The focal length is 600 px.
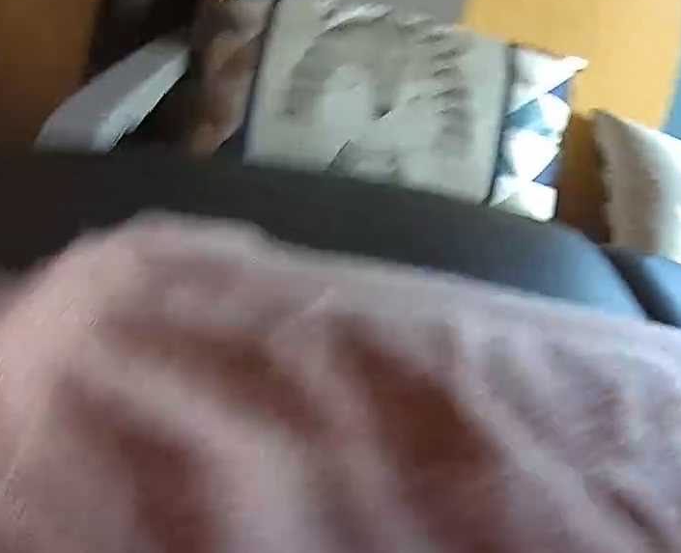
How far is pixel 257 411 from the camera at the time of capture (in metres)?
0.157

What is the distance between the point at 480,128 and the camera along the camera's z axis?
771mm

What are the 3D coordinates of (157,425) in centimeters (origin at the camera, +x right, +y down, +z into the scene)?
(-4.8, 3.7, 14.6)

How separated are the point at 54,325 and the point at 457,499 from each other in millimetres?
128

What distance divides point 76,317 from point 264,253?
0.076 metres

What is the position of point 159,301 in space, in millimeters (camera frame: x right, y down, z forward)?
(-60, 7, 191)

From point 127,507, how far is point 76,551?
0.056 feet

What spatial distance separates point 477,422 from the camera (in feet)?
0.520

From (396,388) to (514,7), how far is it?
84.7 cm

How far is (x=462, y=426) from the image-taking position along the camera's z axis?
157mm

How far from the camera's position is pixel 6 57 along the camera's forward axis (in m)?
1.047

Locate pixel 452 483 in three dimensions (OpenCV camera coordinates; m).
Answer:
(0.028, 0.052, 0.141)

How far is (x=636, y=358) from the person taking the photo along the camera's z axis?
0.196 metres

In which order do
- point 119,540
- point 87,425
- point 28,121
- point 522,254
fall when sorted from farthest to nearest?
point 28,121
point 522,254
point 87,425
point 119,540

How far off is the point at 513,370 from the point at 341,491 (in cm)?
7.2

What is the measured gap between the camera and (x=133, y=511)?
0.407 feet

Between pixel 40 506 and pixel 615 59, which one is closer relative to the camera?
pixel 40 506

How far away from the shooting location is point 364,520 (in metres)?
0.131

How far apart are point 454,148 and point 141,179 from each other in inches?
20.52

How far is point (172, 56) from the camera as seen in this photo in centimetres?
69.4

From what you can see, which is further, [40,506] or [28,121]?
[28,121]

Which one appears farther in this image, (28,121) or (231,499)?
(28,121)

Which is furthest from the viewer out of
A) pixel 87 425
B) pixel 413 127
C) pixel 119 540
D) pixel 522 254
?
pixel 413 127
